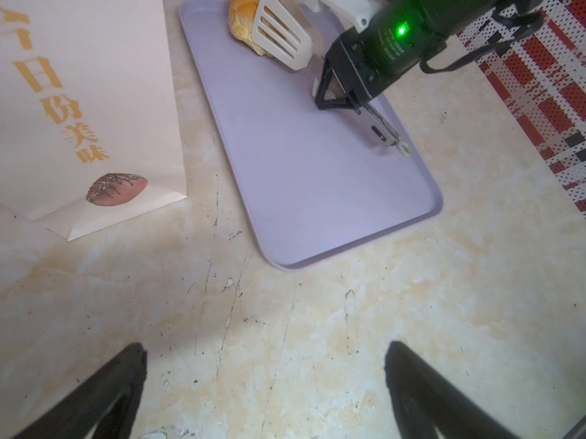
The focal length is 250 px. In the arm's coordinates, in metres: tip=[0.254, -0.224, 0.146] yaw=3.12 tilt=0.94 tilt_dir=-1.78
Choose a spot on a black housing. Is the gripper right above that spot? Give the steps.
Black housing: pixel (392, 45)
Where the gripper would land: (224, 350)
Gap right in the image ≈ 0.118 m
Gap up in the image ≈ 0.228 m
Image right, in the arm's axes = (cos(yaw), sin(yaw)) = (cos(3.12), sin(3.12)) = (-1.000, 0.022)
Image up, in the arm's axes = (-sin(yaw), cos(yaw)) = (-0.022, -1.000)
Move = gap right × image right + gap up × image up = 0.118 × (-1.000, 0.022) + 0.228 × (-0.022, -1.000) = (-0.123, -0.225) m
New position = tip + move = (0.254, -0.224) + (-0.123, -0.225) = (0.131, -0.449) m
Distance to move = √((-0.123)² + (-0.225)²) = 0.256 m
Lined up (within 0.02 m)? 0.256 ≥ 0.02, so no
